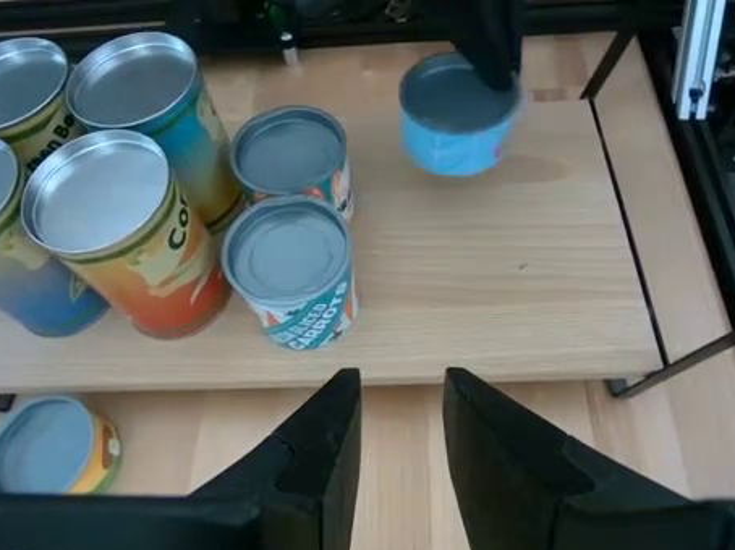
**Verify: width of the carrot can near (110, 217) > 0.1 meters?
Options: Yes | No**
No

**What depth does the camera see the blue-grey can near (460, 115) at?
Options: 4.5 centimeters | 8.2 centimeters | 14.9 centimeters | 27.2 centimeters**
27.2 centimeters

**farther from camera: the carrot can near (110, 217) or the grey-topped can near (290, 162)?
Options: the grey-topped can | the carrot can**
the grey-topped can

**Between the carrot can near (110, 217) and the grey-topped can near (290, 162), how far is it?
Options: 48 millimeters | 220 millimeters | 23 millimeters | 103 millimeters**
103 millimeters

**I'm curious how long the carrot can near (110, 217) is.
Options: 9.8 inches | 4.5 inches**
4.5 inches

